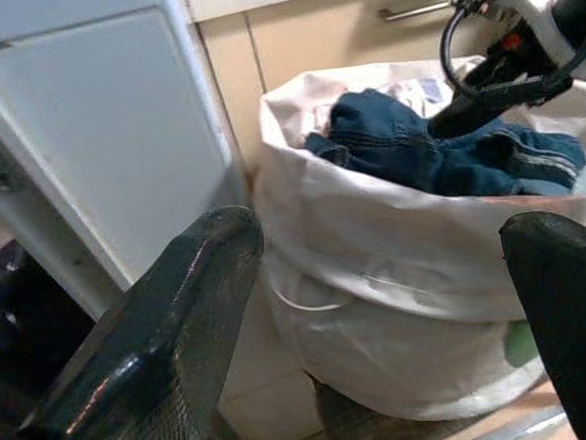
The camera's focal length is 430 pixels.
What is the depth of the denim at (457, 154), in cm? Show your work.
Actual size ≈ 22.6 cm
Opposite edges: (330, 125), (574, 181)
Apparent size = √((574 - 330)² + (181 - 125)²) = 250 px
Depth = focal length × actual size / apparent size = 430 × 22.6 / 250 = 38.9 cm
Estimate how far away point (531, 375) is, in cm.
47.5
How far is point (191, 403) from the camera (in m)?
0.067
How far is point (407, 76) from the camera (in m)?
0.538
